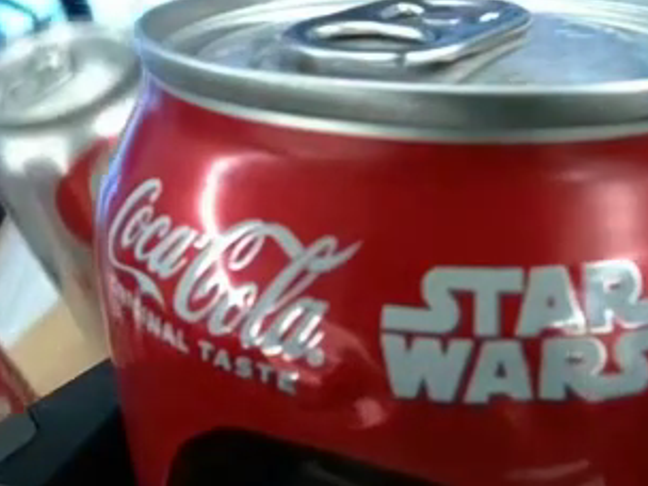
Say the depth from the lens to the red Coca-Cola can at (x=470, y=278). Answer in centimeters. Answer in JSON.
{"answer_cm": 5.1}

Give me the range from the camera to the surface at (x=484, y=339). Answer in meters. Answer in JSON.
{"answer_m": 0.051}

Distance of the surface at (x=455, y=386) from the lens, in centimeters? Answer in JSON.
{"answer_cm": 5.2}

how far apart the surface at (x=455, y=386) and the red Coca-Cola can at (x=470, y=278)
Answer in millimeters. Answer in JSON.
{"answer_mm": 8}

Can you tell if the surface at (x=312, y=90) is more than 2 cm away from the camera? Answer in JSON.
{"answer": true}

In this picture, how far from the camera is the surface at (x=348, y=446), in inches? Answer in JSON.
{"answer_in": 2.1}

